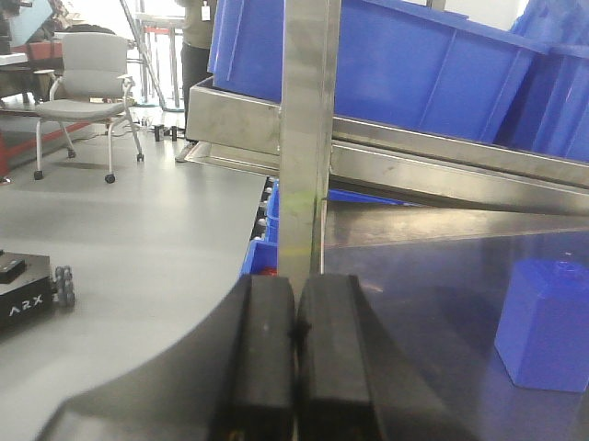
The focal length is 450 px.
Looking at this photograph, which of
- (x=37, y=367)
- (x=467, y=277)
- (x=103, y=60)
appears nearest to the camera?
(x=467, y=277)

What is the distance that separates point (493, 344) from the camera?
331mm

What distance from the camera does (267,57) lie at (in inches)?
24.37

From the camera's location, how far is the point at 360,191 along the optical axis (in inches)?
23.12

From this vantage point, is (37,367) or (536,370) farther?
(37,367)

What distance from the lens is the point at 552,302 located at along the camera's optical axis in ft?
0.892

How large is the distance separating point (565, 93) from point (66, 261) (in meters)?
1.683

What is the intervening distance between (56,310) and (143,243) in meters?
0.489

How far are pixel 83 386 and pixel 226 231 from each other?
90.7cm

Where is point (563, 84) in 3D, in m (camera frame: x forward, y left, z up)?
(0.611, -0.371, 0.154)

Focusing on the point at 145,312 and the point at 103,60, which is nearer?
the point at 145,312

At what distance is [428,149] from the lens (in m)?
0.603

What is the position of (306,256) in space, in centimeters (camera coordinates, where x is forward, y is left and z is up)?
(53.7, -2.9, -6.6)

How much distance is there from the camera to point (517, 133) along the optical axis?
0.697 meters

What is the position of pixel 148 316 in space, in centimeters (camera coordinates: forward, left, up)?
(144.2, 41.7, -36.3)

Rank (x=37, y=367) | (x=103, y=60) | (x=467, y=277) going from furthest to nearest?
(x=103, y=60) > (x=37, y=367) > (x=467, y=277)

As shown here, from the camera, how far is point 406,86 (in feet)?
2.111

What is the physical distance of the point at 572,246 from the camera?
510 millimetres

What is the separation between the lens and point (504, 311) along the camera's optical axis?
1.045 feet

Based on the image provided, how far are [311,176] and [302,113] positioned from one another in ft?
0.256

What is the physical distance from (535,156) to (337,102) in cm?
26.9

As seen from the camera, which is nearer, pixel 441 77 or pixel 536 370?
pixel 536 370

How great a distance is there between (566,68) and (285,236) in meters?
0.428
